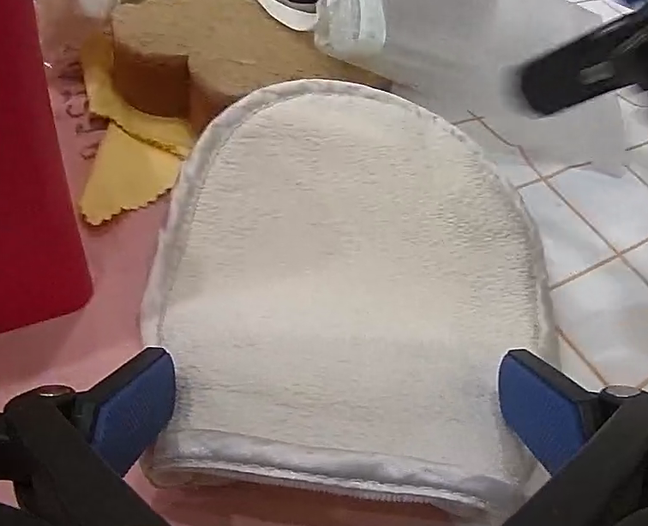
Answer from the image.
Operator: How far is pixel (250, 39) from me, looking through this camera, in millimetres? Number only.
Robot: 246
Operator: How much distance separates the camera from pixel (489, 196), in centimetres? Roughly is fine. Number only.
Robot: 18
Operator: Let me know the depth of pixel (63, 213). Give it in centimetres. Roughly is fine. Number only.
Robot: 17
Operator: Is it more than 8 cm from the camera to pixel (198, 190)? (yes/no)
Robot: Yes.
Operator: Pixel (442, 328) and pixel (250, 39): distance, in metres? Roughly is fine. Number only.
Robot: 0.15
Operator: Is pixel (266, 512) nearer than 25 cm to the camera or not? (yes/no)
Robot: Yes.
